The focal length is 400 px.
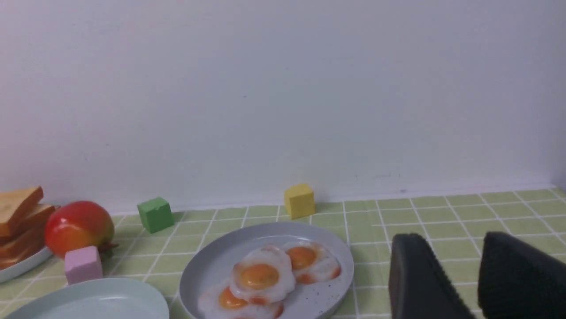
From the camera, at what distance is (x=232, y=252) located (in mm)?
492

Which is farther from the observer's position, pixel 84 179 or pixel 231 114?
pixel 84 179

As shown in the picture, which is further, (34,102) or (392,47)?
(34,102)

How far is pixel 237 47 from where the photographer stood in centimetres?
53.4

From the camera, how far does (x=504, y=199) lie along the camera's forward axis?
544mm

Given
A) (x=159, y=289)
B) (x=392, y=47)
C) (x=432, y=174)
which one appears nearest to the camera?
(x=159, y=289)

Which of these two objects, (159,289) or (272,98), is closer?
(159,289)

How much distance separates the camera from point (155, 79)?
0.559 m

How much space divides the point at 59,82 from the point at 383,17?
45.3 cm

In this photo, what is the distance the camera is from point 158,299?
406 mm

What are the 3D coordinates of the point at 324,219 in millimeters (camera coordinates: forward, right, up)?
(551, 46, -72)

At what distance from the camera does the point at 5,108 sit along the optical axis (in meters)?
0.592

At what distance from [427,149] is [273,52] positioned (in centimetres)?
25.3

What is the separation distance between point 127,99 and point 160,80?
0.059 m

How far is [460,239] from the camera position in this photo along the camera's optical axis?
47.3cm

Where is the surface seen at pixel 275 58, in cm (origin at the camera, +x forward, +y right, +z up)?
(53.5, -2.1, 14.4)

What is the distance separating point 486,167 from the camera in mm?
573

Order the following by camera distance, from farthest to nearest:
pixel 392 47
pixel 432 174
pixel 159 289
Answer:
pixel 432 174
pixel 392 47
pixel 159 289

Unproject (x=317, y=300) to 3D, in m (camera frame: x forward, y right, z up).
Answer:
(0.399, 0.026, -0.132)

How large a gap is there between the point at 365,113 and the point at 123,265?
1.224ft

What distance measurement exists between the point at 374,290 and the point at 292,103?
27.3 centimetres

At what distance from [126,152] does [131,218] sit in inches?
4.06

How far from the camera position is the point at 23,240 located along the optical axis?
1.714 ft
